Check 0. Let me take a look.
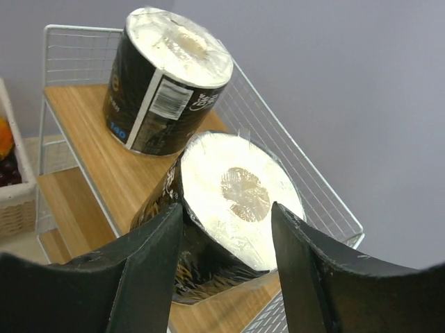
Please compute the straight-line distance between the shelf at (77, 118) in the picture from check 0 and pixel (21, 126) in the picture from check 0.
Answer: 49.3 cm
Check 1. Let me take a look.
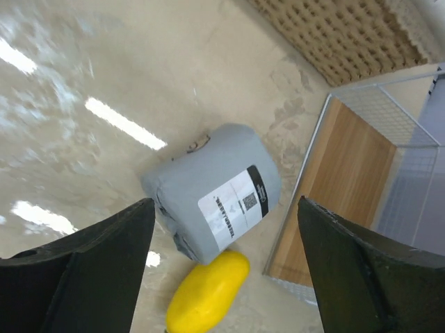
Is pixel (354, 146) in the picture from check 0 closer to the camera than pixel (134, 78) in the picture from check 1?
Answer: no
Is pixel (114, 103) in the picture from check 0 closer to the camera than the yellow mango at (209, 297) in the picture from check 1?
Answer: yes
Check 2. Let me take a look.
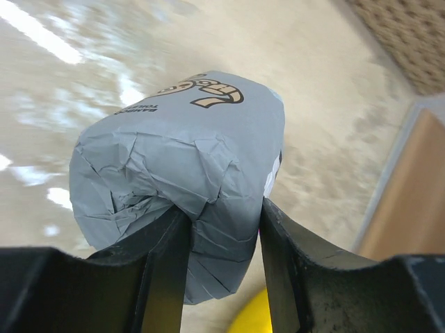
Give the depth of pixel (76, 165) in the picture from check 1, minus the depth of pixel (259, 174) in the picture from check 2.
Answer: 15.4 cm
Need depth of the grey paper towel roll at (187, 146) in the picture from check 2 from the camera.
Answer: 10.6 cm
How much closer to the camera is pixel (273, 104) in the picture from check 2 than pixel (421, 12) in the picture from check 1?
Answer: 8.8 cm
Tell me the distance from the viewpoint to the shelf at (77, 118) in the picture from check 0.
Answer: 26.4 cm
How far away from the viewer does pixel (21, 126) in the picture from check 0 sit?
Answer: 62.6 cm
